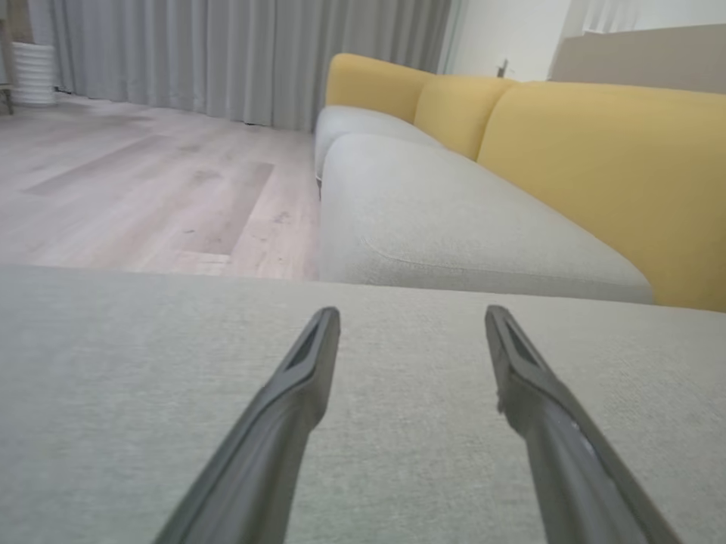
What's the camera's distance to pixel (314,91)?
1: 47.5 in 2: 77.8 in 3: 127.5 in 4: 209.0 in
3
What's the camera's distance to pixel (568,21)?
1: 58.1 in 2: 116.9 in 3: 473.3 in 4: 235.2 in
1
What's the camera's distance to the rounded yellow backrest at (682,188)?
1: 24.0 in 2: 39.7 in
1
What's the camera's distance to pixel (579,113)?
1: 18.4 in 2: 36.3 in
2
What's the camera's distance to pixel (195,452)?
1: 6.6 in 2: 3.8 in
1
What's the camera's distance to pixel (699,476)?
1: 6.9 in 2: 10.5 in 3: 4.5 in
1
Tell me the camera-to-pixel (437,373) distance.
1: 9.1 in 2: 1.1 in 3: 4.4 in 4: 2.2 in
1
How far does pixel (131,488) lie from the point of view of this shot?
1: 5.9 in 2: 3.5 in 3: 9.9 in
1
